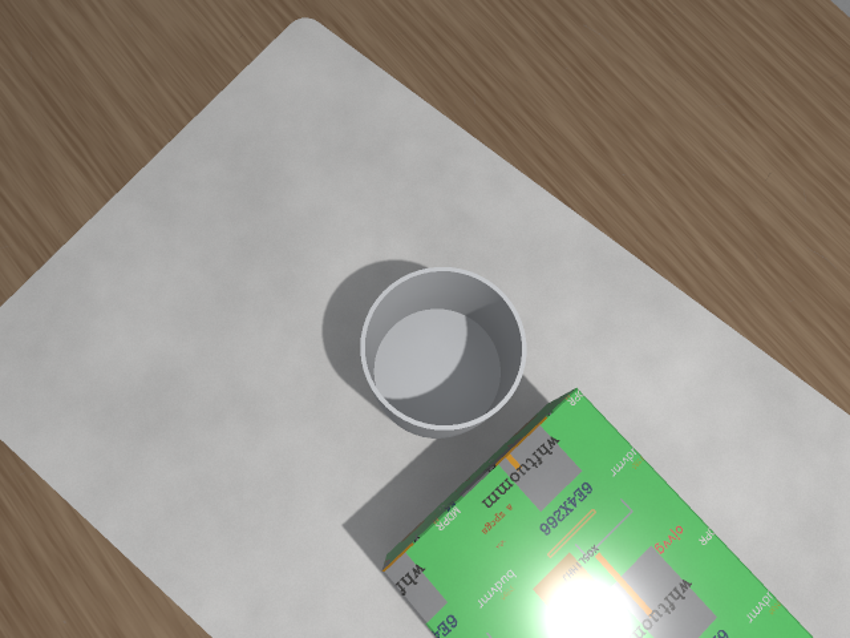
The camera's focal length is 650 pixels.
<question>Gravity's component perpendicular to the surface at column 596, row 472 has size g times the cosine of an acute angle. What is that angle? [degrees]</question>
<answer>0</answer>
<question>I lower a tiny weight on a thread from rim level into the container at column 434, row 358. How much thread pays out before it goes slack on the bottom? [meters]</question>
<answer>0.06</answer>
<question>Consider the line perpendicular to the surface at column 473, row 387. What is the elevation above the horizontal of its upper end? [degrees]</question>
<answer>90</answer>
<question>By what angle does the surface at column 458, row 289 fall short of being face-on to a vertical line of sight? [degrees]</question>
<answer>90</answer>
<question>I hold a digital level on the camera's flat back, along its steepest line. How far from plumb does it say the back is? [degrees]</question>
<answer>76</answer>
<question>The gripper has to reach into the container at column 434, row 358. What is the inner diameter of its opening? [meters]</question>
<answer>0.06</answer>
